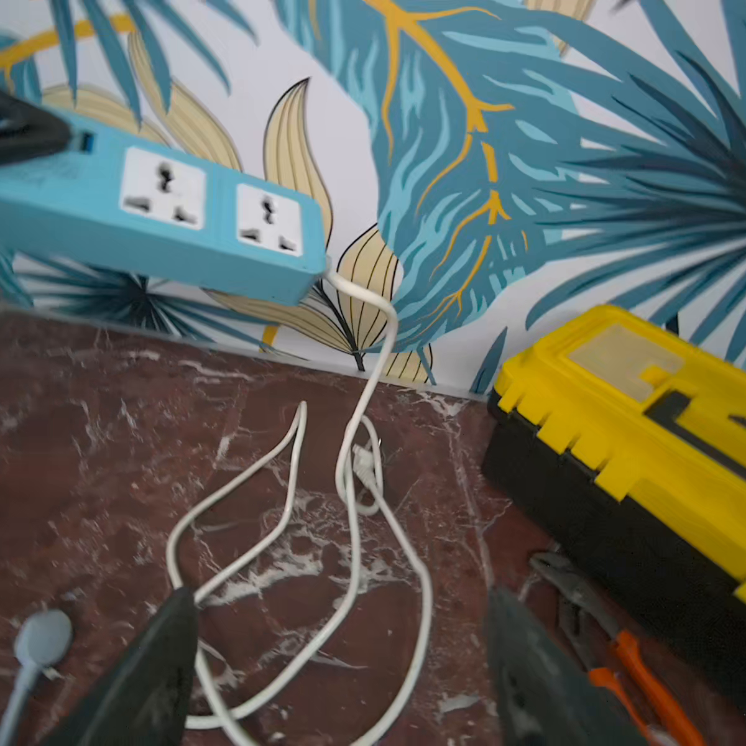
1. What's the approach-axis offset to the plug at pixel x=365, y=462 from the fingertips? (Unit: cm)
About 33.9 cm
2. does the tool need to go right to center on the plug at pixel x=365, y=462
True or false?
True
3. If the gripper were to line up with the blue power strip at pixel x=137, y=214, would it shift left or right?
Left
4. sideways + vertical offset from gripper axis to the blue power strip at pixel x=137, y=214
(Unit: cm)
Left: 8.7 cm and up: 6.3 cm
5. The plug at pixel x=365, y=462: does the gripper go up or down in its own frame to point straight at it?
Down
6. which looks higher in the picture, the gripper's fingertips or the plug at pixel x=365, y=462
The plug at pixel x=365, y=462
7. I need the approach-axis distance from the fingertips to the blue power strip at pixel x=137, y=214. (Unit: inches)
About 4.9 in
